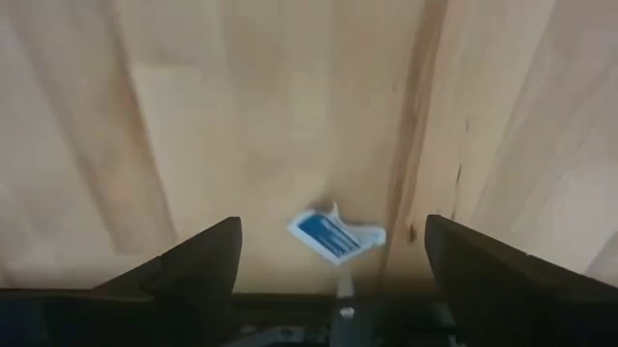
Prompt: How far is the point at (612, 169) located from the point at (174, 215)? [centimeters] Just the number.
Response: 25.7

Prompt: Would you say the point at (592, 284) is behind the point at (227, 31), depth-wise, from the camera's view? (Y/N)
Response: N

Prompt: Give me the depth of the point at (612, 169). [centimeters] Just the number.
Response: 17.4

Prompt: Does the point at (91, 51) lie farther from the camera than the point at (189, 202)? (Y/N)
Response: N

Prompt: Range to the point at (259, 227)? [centimeters] Just the number.
Response: 20.1

Prompt: Between the point at (259, 227) and the point at (227, 31), what's the distance? [centimeters] Just the number.
Response: 11.6

Prompt: Give the depth of the point at (174, 215) relative to the camera. [centimeters] Just the number.
Response: 19.6

